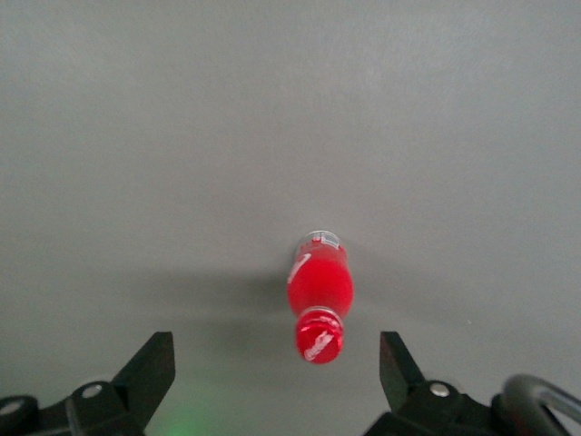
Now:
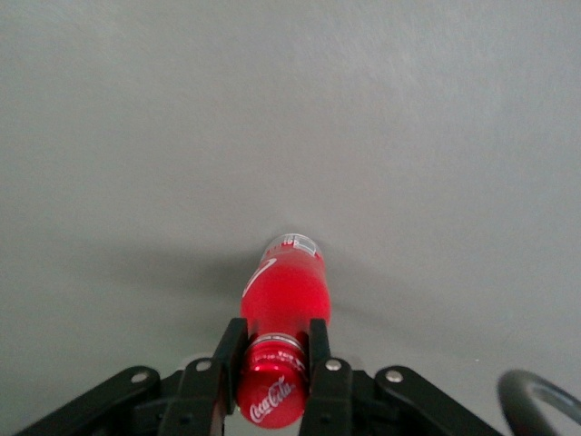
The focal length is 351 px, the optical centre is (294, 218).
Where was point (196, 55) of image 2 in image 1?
[196, 95]
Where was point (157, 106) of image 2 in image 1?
[170, 139]
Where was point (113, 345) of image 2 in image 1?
hidden
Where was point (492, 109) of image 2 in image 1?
[444, 106]
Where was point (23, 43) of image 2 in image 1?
[61, 104]
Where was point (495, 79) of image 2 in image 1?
[443, 81]
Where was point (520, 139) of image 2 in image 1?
[472, 127]
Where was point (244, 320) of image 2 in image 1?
on the gripper
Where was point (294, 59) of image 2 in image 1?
[275, 87]
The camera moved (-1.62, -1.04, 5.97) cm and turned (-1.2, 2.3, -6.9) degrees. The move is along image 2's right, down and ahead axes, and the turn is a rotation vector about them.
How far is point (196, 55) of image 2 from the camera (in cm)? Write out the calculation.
Match in image 1: (196, 95)
Lens distortion: small
Without the rotation = (196, 95) rotated by (1.2, -2.3, 6.9) degrees = (196, 73)
Parallax in y = 73 − 55 = 18 px
Pixels from centre = 73 − 218 = -145 px
Depth = (focal length × move down − pixels from centre × move ahead) ÷ parallax = (351 × (-1.04) − (-145) × 5.97) ÷ 18 = (-365.04 − (-865.65)) ÷ 18 = 500.61 ÷ 18 = 27.8 cm
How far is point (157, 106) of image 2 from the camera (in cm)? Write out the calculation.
Match in image 1: (170, 139)
Lens distortion: small
Without the rotation = (170, 139) rotated by (1.2, -2.3, 6.9) degrees = (164, 115)
Parallax in y = 115 − 106 = 9 px, too small to triangulate
Estimated depth ≈ 29.1 cm
